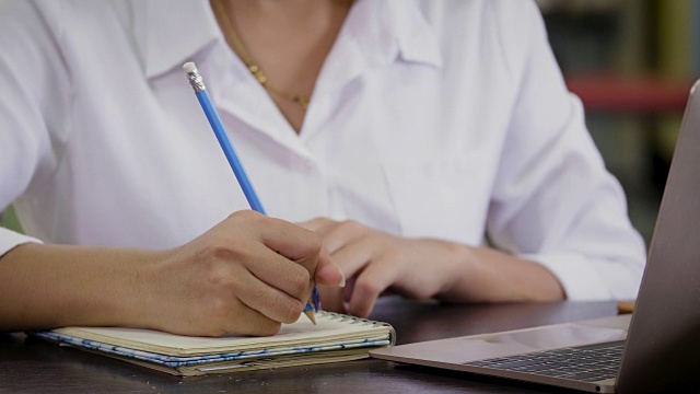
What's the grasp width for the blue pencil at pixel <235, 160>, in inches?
0.2 inches
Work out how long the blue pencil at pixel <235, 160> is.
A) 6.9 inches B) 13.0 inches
A) 6.9 inches
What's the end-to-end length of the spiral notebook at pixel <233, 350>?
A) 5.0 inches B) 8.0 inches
B) 8.0 inches
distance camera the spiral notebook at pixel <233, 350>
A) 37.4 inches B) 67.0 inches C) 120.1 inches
A) 37.4 inches
